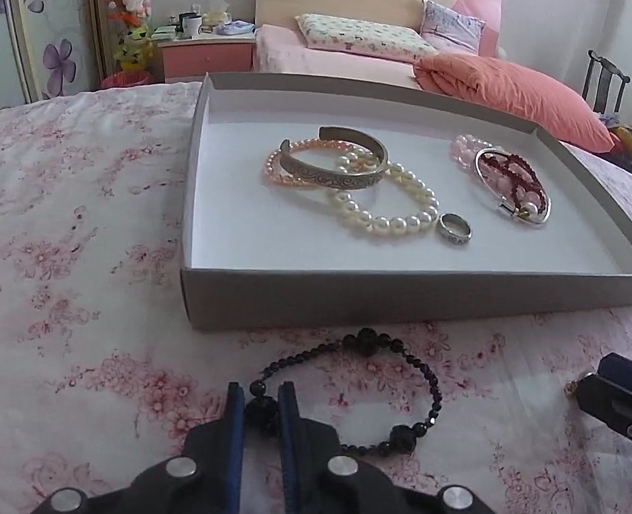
(1) the depth at point 321,480 in cm? Tell me briefly.
Solution: 7.2 cm from the camera.
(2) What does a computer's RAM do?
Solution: Temporarily holds data in use.
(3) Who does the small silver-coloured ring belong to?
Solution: I can't tell who owns the ring from a photo.
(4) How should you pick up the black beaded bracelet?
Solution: Grip gently and avoid yanking the string.
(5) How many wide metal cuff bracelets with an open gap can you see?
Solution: Just one.
